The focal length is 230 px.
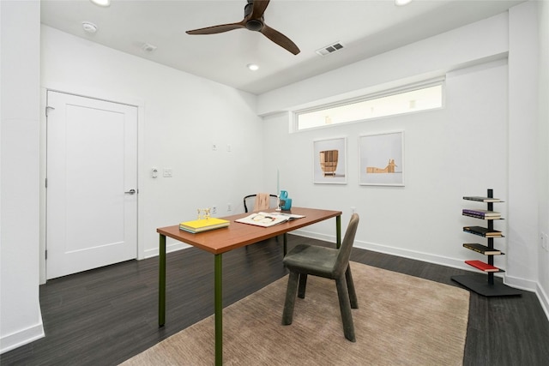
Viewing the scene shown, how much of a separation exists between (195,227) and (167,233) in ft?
0.68

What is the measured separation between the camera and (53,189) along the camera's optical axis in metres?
2.59

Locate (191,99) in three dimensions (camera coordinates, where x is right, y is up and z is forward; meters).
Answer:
(-1.33, 1.34, 3.77)

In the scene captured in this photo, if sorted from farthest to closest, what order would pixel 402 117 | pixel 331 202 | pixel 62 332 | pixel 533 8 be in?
pixel 331 202 → pixel 402 117 → pixel 533 8 → pixel 62 332

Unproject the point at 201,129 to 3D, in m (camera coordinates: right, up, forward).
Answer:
(-1.22, 0.88, 3.90)

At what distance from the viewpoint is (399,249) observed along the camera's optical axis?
3250 mm

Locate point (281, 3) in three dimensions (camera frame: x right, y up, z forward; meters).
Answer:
(0.07, 1.68, 2.20)

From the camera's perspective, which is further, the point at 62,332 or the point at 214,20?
the point at 214,20

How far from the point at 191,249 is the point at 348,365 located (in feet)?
9.25

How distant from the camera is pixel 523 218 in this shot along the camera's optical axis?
2.31 meters

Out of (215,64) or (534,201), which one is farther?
(215,64)

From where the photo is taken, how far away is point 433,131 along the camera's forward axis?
298 centimetres

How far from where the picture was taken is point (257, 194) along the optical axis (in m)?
4.38

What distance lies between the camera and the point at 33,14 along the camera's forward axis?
1608mm

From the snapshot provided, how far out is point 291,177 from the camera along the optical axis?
450 cm

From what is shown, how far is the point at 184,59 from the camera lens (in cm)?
328

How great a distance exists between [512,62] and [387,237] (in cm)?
236

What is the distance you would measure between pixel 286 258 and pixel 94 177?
2588 millimetres

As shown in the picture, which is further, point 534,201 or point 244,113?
point 244,113

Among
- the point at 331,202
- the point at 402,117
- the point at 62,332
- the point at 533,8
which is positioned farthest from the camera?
the point at 331,202

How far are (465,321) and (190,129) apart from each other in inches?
154

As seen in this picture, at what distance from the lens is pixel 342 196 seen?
12.5 feet

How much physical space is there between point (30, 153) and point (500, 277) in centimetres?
442
